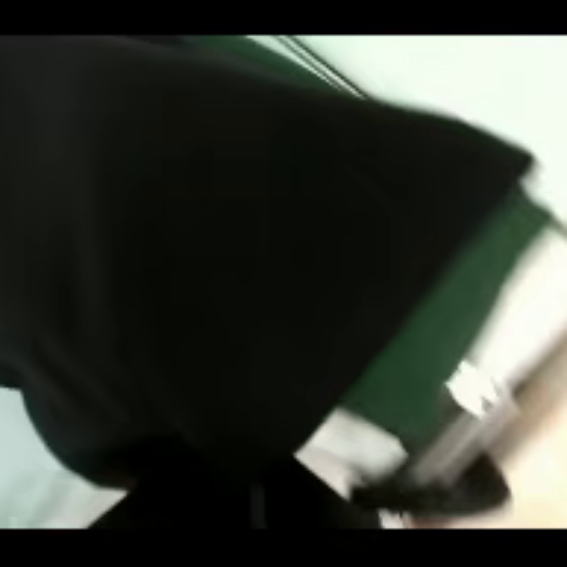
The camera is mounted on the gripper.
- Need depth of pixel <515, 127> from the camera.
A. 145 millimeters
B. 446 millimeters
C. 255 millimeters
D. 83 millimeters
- B
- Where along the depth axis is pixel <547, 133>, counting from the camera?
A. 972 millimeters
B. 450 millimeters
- B
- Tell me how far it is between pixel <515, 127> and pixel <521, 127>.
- 4 millimeters
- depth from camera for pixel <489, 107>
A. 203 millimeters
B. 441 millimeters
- B
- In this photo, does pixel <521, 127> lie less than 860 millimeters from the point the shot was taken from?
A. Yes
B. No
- A
